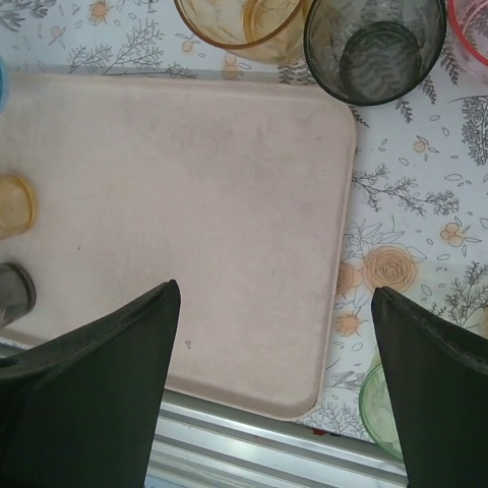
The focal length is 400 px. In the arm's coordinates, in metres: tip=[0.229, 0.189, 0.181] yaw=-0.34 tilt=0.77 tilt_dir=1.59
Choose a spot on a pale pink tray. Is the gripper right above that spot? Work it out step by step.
Pale pink tray: pixel (210, 187)
Where the gripper would land: (348, 233)
Error right in the image: about -0.115 m
Error up in the image: about 0.034 m
Image right, in the arm's axes = (cos(yaw), sin(yaw)) = (cos(-0.34), sin(-0.34)) = (0.943, -0.333)
Image up, in the arm's axes = (-sin(yaw), cos(yaw)) = (0.333, 0.943)
Move = error right * image right + error up * image up = -0.115 * (0.943, -0.333) + 0.034 * (0.333, 0.943) = (-0.097, 0.070) m
Target = tip + move = (0.229, 0.189) + (-0.097, 0.070) = (0.132, 0.259) m
Length of the move = sqrt((-0.097)^2 + 0.070^2) = 0.120 m
Lined up (within 0.02 m)? 0.120 >= 0.02, so no
